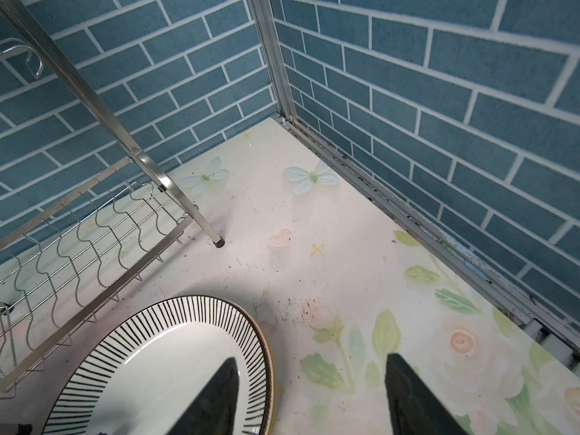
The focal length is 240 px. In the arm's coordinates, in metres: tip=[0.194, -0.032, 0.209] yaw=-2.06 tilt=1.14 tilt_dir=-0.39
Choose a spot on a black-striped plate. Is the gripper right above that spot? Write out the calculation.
Black-striped plate: pixel (166, 362)
Going straight down, the gripper lands at: (348, 407)
Error right in the image ≈ -0.223 m
Error up in the image ≈ 0.044 m
Image right, in the arm's axes = (cos(yaw), sin(yaw)) = (cos(-2.06), sin(-2.06)) = (-0.470, -0.883)
Image up, in the arm's axes = (-sin(yaw), cos(yaw)) = (0.883, -0.470)
Move = error right * image right + error up * image up = -0.223 * (-0.470, -0.883) + 0.044 * (0.883, -0.470) = (0.144, 0.176) m
Target = tip + move = (0.194, -0.032) + (0.144, 0.176) = (0.338, 0.144) m
Distance to move = sqrt(0.144^2 + 0.176^2) = 0.227 m
Lined up (within 0.02 m)? 0.227 >= 0.02, so no
